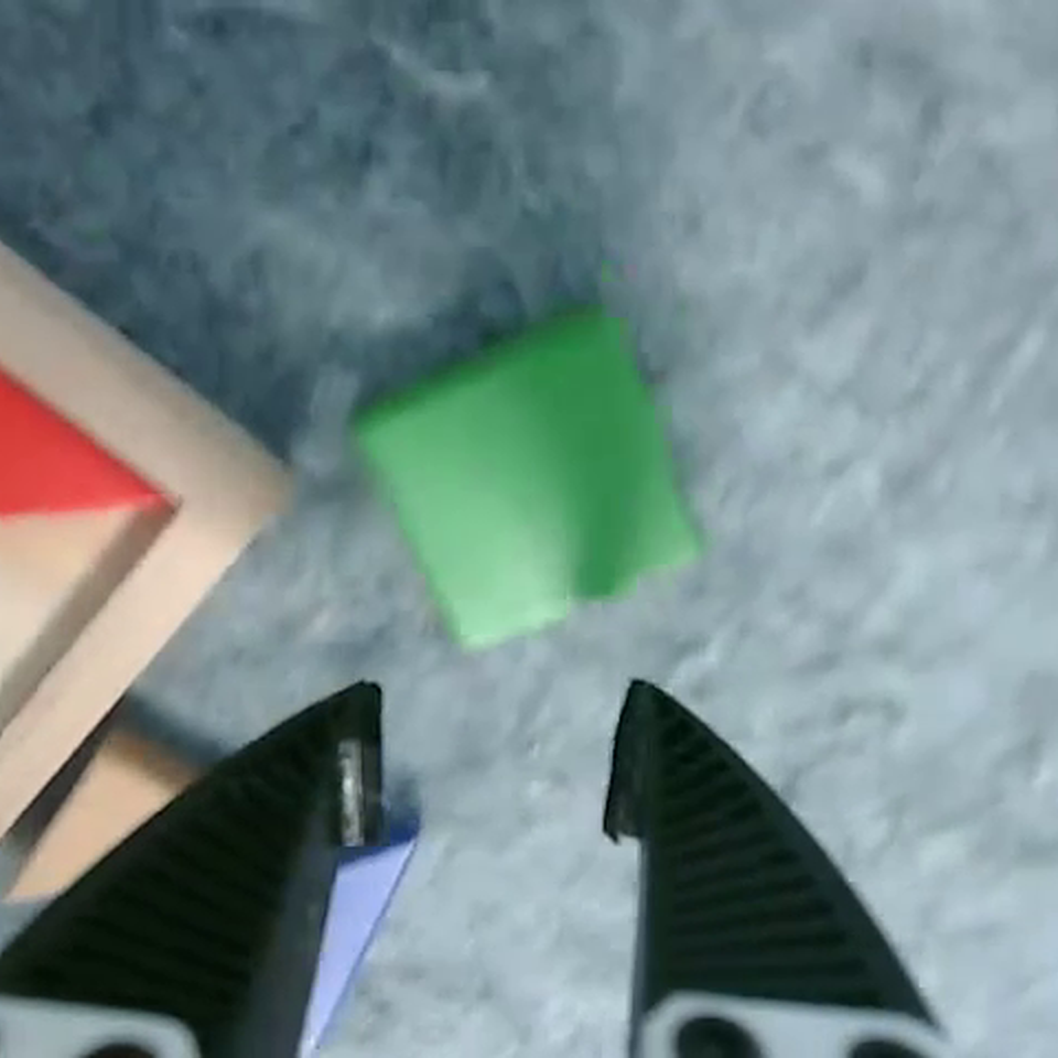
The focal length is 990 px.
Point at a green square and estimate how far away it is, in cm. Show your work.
Position in the image: (525, 474)
Endpoints: (406, 535), (660, 423)
Size in pixels = sqrt((660 - 406)^2 + (535 - 423)^2) = 278 px
Real size: about 3.5 cm
Distance from the camera = focal length * real size / size in pixels = 990 * 3.5 / 278 = 12.5 cm
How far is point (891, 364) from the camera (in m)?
0.129
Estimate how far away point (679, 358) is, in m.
0.129
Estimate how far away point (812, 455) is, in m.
0.134
